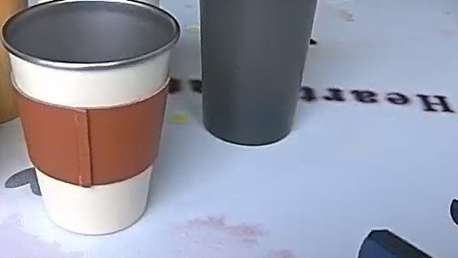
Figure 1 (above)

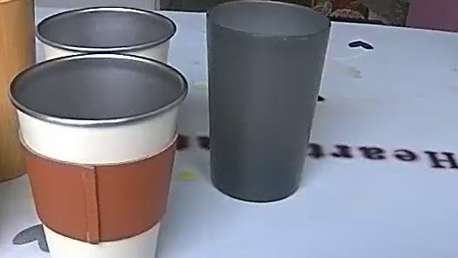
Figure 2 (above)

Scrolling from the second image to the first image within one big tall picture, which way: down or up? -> down
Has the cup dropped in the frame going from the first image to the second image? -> yes
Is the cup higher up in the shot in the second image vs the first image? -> no
